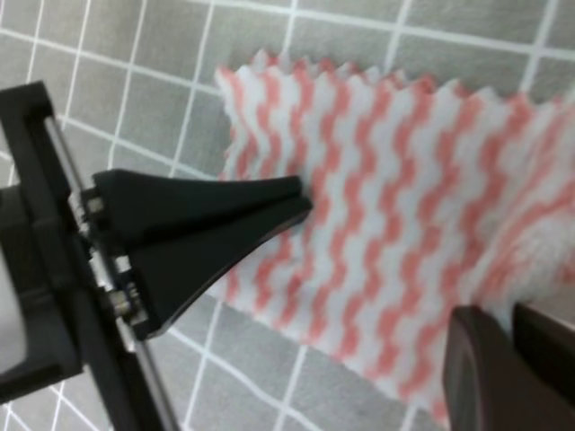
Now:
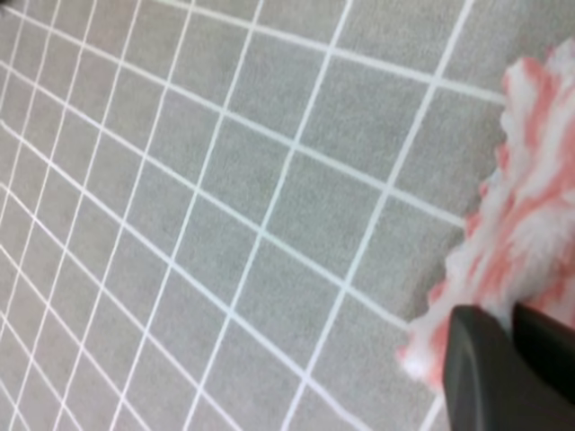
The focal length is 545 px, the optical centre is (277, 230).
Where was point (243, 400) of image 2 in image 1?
hidden
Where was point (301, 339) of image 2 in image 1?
hidden
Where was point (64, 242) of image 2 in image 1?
out of view
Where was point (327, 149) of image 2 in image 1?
[138, 139]
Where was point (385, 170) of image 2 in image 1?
[174, 150]
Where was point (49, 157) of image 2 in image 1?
out of view
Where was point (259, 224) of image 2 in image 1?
hidden
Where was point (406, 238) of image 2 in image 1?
hidden
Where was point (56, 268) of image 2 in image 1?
out of view
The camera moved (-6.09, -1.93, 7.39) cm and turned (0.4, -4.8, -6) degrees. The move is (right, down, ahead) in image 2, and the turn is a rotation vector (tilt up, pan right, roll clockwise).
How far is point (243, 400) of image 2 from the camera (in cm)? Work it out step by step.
Same point in image 1: hidden, so can't triangulate
Depth ≈ 22.6 cm
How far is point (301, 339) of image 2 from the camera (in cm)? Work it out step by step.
Same point in image 1: hidden, so can't triangulate
Depth ≈ 20.9 cm
